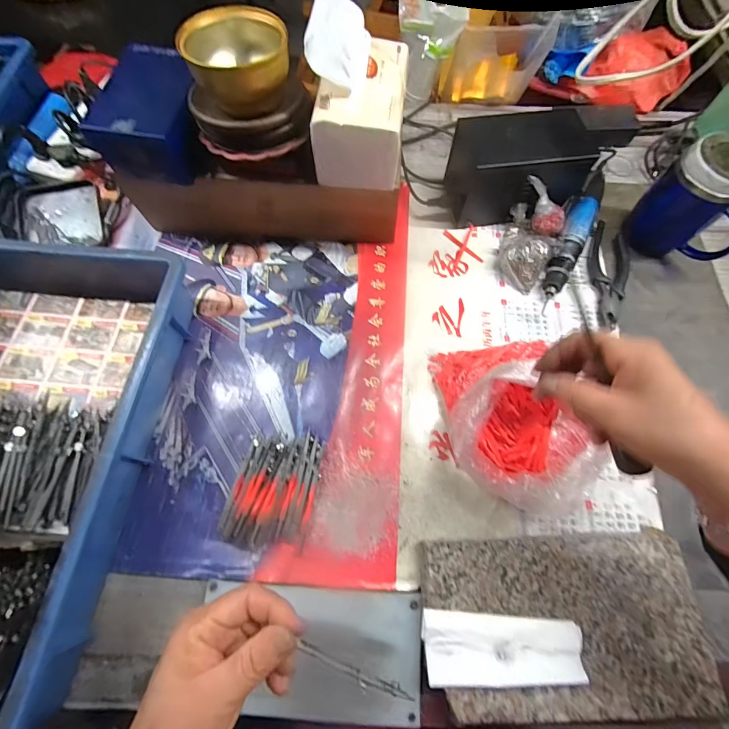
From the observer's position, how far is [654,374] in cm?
21.1

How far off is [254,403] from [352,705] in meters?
0.292

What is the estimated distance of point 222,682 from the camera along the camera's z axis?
213 millimetres

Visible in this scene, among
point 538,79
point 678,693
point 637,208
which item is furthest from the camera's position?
point 538,79

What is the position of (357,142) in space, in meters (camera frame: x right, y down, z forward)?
(-0.006, -0.219, 0.348)

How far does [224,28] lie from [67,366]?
397 millimetres

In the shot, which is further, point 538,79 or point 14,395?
point 538,79

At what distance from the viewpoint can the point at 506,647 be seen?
305 mm

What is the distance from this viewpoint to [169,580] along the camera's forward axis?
35.6 cm

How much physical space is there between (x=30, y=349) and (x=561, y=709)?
653mm

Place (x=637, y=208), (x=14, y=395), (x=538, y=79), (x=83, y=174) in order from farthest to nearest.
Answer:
(x=538, y=79), (x=83, y=174), (x=637, y=208), (x=14, y=395)

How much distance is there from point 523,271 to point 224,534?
0.455 meters

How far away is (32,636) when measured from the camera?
27.5 cm

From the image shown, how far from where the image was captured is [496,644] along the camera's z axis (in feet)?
1.004

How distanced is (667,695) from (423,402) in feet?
1.045

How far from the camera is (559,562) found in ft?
1.081

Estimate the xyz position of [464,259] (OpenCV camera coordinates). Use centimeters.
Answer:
(13.9, -14.6, 48.2)

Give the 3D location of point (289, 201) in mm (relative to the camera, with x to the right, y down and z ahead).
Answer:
(-91, -203, 444)

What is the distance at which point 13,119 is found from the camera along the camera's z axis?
0.492 m

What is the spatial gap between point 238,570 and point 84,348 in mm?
319

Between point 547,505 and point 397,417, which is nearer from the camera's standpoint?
point 547,505

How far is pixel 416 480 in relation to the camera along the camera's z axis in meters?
0.380

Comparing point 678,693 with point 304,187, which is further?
point 304,187
